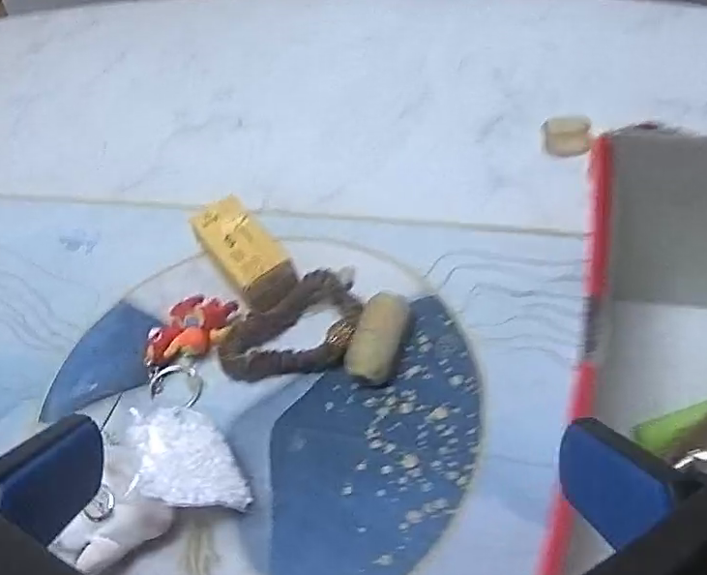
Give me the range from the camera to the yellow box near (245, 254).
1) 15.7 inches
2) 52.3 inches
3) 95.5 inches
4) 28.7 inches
1
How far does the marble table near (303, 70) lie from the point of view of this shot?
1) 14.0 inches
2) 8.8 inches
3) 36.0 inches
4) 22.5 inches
4
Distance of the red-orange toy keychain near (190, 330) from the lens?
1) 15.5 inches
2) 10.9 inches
1
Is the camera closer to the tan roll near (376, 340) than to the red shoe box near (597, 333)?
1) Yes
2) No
2
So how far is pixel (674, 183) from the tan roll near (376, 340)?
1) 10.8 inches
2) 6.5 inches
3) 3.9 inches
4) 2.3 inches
2
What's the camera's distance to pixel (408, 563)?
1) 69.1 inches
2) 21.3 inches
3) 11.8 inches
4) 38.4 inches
3
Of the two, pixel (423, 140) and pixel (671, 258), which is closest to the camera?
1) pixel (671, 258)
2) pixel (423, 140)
1
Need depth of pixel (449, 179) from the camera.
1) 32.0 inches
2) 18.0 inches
2
